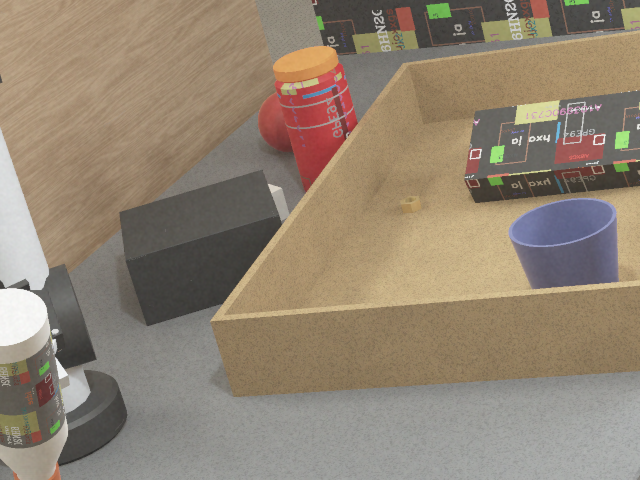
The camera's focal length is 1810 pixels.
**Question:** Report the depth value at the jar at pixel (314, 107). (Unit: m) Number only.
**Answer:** 1.88

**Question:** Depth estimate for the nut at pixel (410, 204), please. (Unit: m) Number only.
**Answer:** 1.82

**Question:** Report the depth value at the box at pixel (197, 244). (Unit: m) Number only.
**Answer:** 1.73

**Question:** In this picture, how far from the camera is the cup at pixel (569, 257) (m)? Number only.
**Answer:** 1.47

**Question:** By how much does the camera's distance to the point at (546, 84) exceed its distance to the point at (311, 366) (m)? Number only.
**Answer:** 0.46

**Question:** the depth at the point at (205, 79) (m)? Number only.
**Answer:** 2.31

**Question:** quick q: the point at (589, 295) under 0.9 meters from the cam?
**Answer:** no

